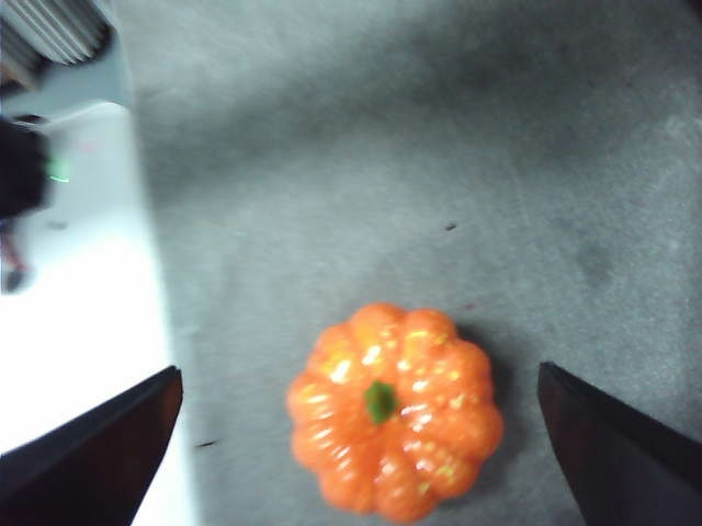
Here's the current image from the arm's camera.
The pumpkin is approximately 8.1 cm in width.
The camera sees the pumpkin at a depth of 18.1 cm.
